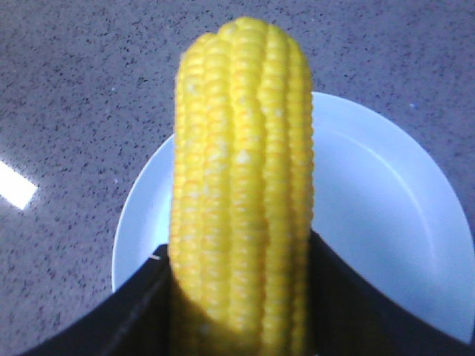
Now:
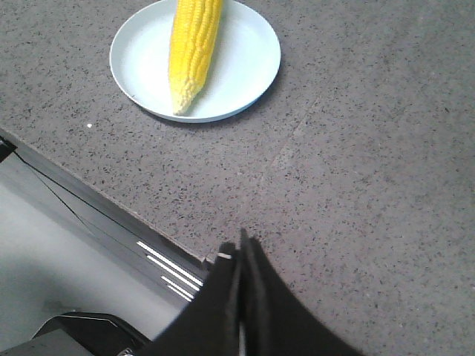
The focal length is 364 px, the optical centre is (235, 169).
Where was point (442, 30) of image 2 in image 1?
out of view
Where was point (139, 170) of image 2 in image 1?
out of view
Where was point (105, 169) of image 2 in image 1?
out of view
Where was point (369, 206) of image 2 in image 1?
out of view
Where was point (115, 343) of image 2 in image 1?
out of view
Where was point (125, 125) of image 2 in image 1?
out of view
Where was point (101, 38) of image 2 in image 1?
[103, 197]
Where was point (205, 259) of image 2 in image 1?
out of view
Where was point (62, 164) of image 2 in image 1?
out of view
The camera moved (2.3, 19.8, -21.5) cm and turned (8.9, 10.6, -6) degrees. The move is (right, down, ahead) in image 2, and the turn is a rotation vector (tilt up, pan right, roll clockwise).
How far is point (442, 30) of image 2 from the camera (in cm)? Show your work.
In image 1: out of view, so can't triangulate
Depth ≈ 45.0 cm
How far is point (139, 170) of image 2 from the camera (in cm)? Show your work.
In image 1: out of view, so can't triangulate
Depth ≈ 35.0 cm
